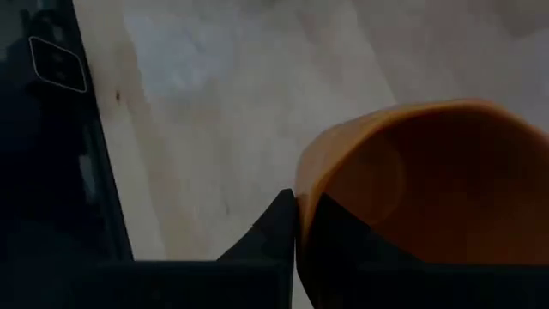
| distance camera to the surface at column 96, row 97 | 11.0 inches |
| the surface at column 225, row 278 / the surface at column 172, row 172 distance | 8.6 inches |
| range to the surface at column 172, row 172 | 9.3 inches |
| line length the surface at column 241, row 145 to the surface at column 201, row 104 | 2.2 inches |
